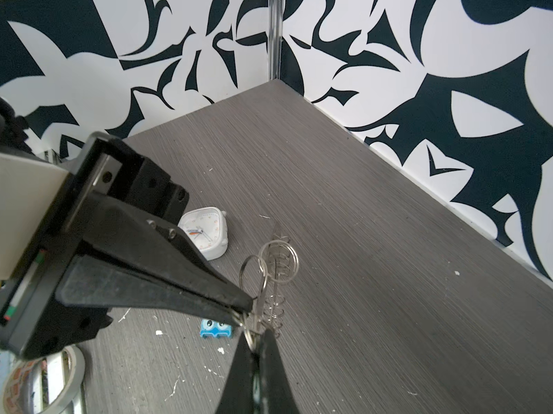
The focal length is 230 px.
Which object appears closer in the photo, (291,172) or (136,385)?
(136,385)

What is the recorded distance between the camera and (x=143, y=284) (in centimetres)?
9.5

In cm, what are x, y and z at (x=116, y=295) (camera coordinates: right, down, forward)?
(-6.8, 3.5, 9.2)

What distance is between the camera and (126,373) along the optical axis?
12.58 inches

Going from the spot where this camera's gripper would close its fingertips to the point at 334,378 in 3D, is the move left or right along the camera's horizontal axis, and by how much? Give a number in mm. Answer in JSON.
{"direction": "right", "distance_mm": 91}

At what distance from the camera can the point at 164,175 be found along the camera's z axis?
0.476 ft

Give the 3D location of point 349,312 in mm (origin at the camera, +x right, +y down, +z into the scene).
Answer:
(117, 162, 388)

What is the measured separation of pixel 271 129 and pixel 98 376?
1.986 ft

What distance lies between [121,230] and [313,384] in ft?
1.134

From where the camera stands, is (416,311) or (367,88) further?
(367,88)

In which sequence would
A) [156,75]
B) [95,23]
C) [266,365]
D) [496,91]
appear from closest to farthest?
[266,365] < [496,91] < [95,23] < [156,75]

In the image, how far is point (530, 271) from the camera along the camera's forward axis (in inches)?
18.35

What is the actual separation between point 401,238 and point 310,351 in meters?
0.268

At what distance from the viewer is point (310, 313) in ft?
1.256

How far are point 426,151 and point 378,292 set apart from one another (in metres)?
0.328

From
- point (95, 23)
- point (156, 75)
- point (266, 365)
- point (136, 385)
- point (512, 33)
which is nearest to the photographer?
point (266, 365)

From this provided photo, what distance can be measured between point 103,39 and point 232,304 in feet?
2.328

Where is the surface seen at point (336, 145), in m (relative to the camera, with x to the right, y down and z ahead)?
(0.154, -0.150, 0.624)

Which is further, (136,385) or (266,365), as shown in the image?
(136,385)

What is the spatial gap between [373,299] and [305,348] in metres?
0.138

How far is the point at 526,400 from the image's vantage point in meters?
0.339

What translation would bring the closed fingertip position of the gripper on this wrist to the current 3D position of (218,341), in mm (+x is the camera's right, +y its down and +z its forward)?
(-82, 144, 258)

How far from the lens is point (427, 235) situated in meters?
0.477

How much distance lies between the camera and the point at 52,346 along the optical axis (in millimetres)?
95

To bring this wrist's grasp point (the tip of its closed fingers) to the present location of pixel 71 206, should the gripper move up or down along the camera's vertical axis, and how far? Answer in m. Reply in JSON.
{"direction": "up", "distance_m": 0.052}

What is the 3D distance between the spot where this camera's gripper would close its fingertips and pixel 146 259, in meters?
0.056

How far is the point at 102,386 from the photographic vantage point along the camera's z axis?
0.308 m
